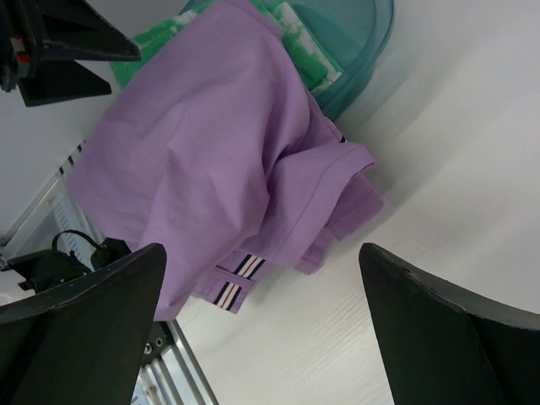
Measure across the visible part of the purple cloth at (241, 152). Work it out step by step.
Physical size ≈ 22.8 cm
Edge pixels: (125, 240), (313, 100)
Size in the image = √((313 - 125)² + (240 - 100)²) = 234 px
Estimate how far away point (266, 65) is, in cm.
26.9
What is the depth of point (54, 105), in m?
0.537
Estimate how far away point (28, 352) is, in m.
0.064
